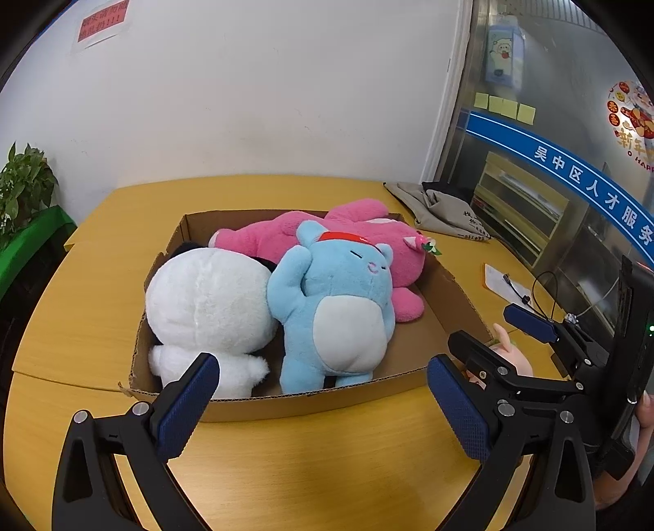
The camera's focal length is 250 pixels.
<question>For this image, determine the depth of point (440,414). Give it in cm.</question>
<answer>Looks like 28.2 centimeters.</answer>
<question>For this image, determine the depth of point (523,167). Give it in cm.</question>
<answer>Looks like 62.9 centimeters.</answer>
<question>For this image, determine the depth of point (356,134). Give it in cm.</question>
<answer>Looks like 83.7 centimeters.</answer>
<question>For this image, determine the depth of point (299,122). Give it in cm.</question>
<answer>Looks like 75.8 centimeters.</answer>
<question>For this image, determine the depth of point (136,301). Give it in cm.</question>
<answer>Looks like 33.9 centimeters.</answer>
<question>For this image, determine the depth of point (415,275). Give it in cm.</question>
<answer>Looks like 40.9 centimeters.</answer>
